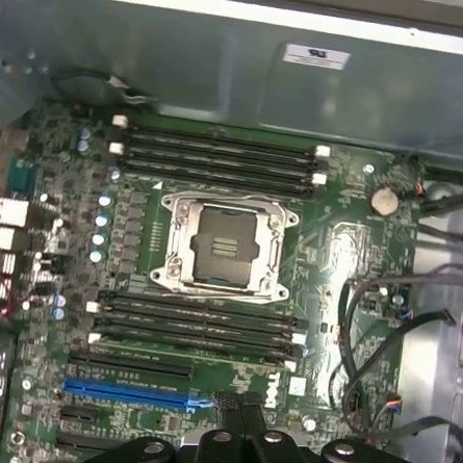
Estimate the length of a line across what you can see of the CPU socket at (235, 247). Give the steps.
Real size ≈ 8.3 cm
Opposite edges: (169, 239), (280, 253)
Apparent size = √((280 - 169)² + (253 - 239)²) = 112 px
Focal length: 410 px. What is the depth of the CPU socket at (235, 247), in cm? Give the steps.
Distance = focal length × real size / apparent size = 410 × 8.3 / 112 = 30.4 cm
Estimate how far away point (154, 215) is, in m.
0.306
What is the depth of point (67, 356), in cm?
30.2
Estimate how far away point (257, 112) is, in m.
0.283
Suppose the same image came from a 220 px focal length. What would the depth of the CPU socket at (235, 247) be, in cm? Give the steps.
Distance = focal length × real size / apparent size = 220 × 8.3 / 112 = 16.3 cm
